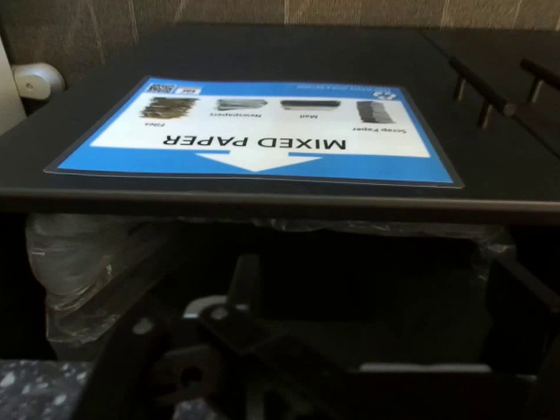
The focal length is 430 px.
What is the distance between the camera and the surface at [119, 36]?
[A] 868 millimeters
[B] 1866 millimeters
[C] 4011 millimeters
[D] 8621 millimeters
A
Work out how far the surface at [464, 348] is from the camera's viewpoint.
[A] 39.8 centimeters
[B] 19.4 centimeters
A
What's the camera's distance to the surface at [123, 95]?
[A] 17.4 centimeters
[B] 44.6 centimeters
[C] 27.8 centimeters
B
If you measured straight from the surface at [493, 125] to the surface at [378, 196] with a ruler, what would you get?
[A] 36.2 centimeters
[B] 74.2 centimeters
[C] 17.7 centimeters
C
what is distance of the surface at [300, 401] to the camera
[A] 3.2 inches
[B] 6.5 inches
A
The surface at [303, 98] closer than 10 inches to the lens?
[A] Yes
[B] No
B
